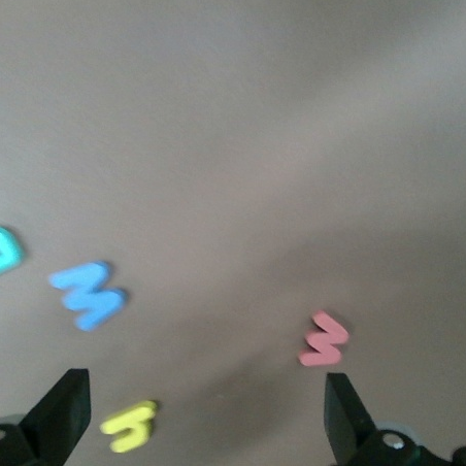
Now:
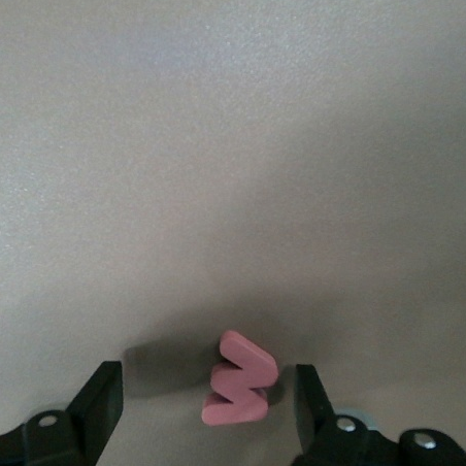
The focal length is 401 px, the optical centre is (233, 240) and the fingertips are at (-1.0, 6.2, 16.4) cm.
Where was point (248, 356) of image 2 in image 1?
[330, 324]
